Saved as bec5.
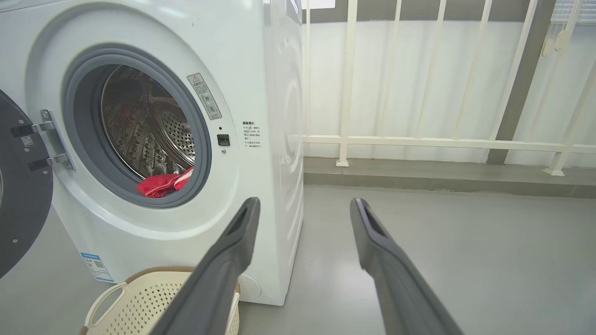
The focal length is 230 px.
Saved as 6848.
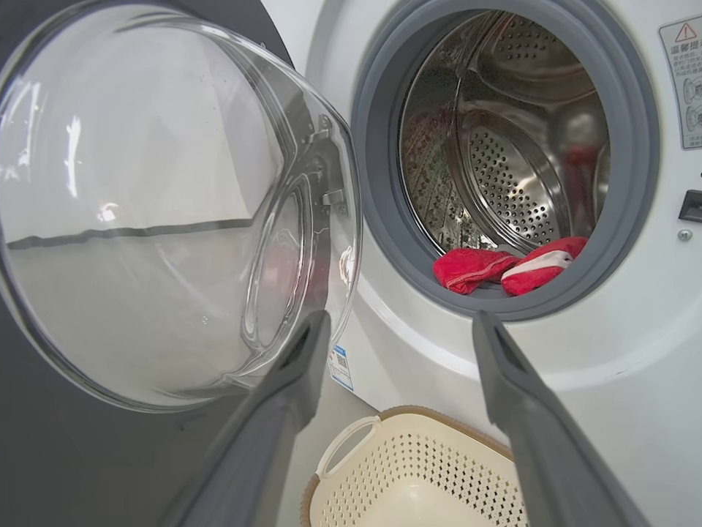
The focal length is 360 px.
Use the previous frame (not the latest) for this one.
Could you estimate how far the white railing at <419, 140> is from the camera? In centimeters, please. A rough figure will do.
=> 116
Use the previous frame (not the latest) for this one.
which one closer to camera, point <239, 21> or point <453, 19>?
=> point <239, 21>
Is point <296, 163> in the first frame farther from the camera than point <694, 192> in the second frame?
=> yep
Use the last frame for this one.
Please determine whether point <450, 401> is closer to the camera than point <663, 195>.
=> nope
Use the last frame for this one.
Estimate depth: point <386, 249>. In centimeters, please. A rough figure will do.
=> 48
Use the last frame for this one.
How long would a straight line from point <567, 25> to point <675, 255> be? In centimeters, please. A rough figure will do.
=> 19
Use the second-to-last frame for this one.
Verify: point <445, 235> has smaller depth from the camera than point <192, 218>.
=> nope
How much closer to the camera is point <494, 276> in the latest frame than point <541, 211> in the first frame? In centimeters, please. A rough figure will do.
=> 49
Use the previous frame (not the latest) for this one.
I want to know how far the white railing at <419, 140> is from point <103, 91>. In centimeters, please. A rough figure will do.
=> 125
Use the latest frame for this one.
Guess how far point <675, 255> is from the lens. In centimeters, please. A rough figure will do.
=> 24
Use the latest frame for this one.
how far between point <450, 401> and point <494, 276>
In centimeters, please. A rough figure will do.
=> 18
